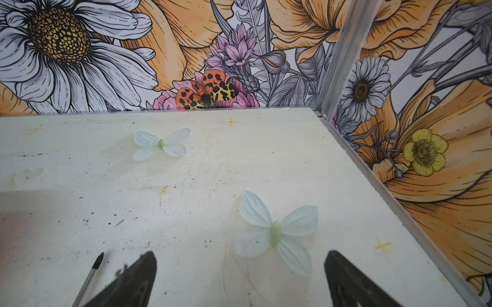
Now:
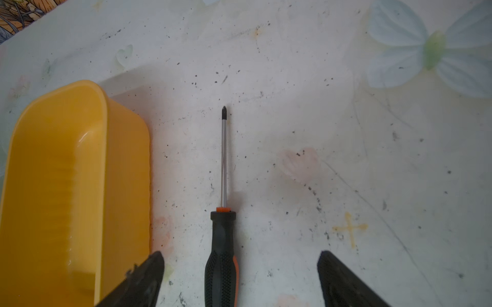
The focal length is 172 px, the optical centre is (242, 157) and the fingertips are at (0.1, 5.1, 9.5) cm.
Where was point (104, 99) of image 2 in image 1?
out of view
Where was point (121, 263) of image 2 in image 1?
out of view
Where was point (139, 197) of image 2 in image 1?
out of view
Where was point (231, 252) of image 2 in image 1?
out of view
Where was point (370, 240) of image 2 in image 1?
out of view
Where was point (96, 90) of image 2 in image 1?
out of view
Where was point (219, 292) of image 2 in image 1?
out of view
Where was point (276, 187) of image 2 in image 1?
out of view
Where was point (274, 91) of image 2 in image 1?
[160, 244]
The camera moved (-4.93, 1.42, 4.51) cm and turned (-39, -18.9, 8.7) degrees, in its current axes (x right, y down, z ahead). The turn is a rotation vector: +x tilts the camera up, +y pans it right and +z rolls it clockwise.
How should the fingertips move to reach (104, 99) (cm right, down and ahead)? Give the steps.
Same point in image 1: out of view, so can't triangulate
Depth by eye: about 16.3 cm
Right of the camera: about -13.1 cm
Down from the camera: about -5.1 cm
Offset = (right, down, depth) - fingertips = (-13.1, -5.1, 16.3) - (0.1, 5.1, 9.5) = (-13.2, -10.2, 6.8) cm
Is that point where the fingertips would close? no
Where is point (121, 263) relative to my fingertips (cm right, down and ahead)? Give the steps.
Same point in image 1: out of view, so can't triangulate
Depth by eye: about 15.5 cm
Right of the camera: about -10.8 cm
Down from the camera: about 8.9 cm
Offset = (right, down, depth) - fingertips = (-10.8, 8.9, 15.5) - (0.1, 5.1, 9.5) = (-10.9, 3.8, 6.0) cm
Is that point where the fingertips would close? no
